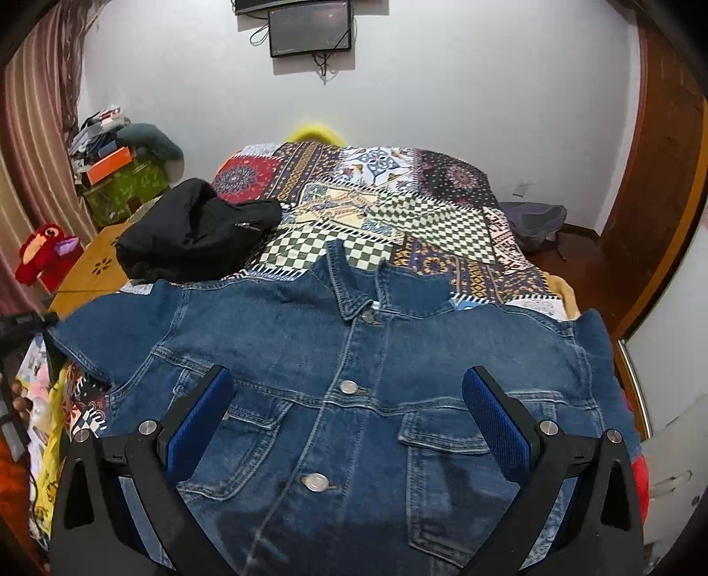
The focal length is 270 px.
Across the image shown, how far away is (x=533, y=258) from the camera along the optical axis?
125.6 centimetres

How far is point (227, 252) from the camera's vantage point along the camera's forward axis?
0.37 meters

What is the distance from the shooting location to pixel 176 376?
24.5 cm

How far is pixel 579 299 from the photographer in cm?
104.6

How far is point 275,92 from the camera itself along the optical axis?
1.10m

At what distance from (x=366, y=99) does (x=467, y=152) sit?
0.62m

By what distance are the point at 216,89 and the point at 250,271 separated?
137.8 centimetres

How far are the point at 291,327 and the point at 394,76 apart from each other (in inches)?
52.86

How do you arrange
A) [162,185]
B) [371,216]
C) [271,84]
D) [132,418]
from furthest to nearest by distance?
[162,185]
[271,84]
[371,216]
[132,418]

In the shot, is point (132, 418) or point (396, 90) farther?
point (396, 90)

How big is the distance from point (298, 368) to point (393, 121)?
53.96 inches

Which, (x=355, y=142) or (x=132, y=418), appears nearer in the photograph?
(x=132, y=418)

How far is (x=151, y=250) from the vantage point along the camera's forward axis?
346mm

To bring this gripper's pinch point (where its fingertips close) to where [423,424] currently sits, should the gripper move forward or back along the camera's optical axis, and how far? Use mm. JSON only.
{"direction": "forward", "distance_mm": 65}

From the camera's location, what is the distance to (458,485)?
14.4cm

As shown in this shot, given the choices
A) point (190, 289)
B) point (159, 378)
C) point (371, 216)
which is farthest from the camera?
point (371, 216)

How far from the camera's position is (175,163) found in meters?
1.35

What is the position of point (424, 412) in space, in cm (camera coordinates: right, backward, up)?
(6.7, -20.8, -9.9)

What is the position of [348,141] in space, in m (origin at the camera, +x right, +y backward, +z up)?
(0.019, -1.294, 0.813)

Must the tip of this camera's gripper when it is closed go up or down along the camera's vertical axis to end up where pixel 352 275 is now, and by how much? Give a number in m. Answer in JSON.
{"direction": "up", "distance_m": 0.060}

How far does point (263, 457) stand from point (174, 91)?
179.8 cm

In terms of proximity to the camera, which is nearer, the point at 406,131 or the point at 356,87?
the point at 356,87

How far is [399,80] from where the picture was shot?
3.364ft

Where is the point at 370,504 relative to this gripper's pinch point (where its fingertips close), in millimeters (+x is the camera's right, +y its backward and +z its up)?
(17, -15, -105)

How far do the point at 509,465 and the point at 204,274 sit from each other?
1.372 feet

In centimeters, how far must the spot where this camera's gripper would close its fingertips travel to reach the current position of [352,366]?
14.6

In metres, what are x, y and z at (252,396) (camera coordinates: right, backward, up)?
(-0.088, -0.238, -0.098)
